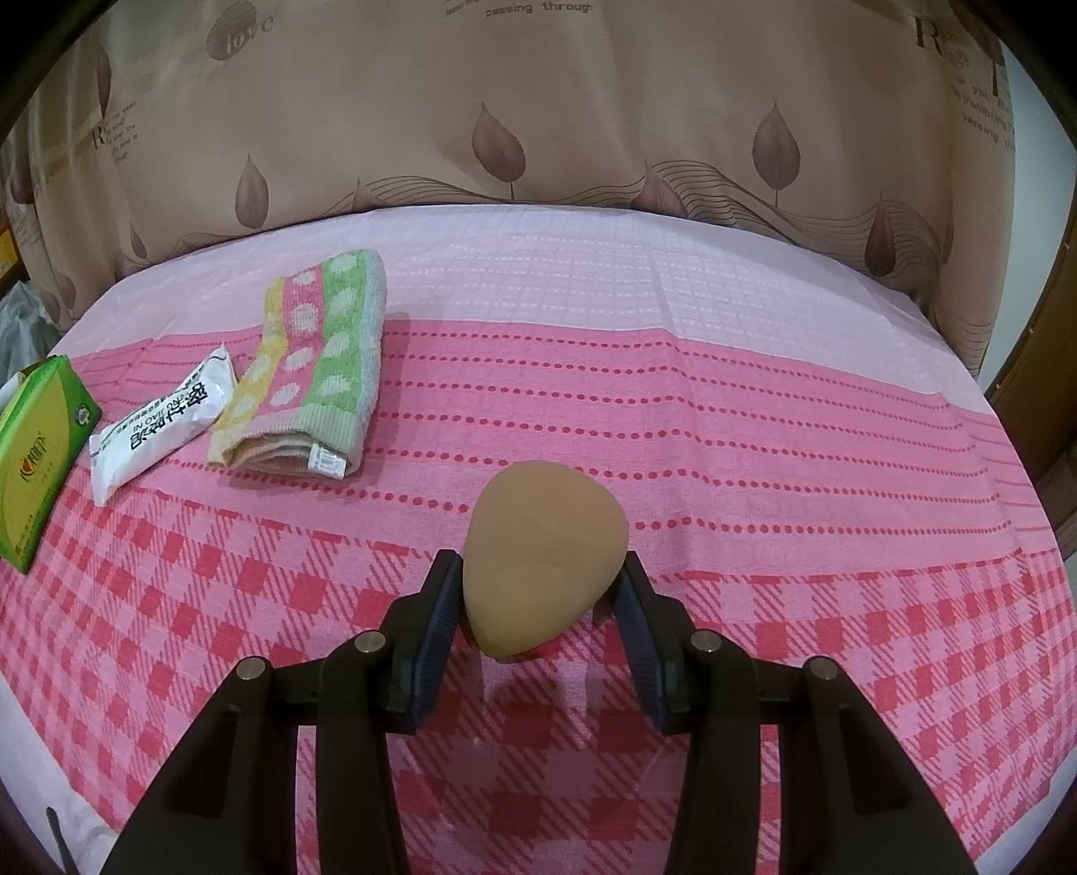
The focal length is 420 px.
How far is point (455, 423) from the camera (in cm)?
16.3
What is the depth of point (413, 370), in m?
0.184
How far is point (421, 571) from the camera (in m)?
0.123
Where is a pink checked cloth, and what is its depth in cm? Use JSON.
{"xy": [741, 418], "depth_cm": 16.8}
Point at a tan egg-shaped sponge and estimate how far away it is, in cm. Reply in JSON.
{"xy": [542, 566], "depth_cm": 9.1}
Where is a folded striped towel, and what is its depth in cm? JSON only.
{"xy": [310, 364], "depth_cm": 15.1}
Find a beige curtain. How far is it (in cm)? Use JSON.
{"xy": [606, 122], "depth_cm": 25.1}
